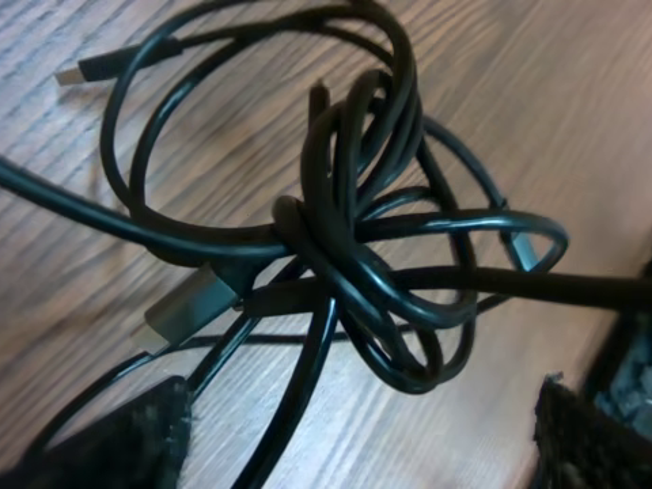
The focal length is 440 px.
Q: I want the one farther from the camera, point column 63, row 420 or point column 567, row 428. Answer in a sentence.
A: The more distant is point column 63, row 420.
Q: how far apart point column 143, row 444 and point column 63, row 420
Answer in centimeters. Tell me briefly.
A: approx 15.3 cm
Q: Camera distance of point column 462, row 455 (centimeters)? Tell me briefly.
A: 32.1 cm.
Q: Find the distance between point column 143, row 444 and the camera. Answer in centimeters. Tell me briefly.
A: Maybe 7.8 cm.
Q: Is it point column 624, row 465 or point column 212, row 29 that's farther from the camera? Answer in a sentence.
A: Point column 212, row 29 is further away.
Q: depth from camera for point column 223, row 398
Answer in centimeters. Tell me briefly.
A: Roughly 23.4 cm.
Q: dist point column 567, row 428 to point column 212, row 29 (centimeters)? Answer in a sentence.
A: I get 22.1 cm.
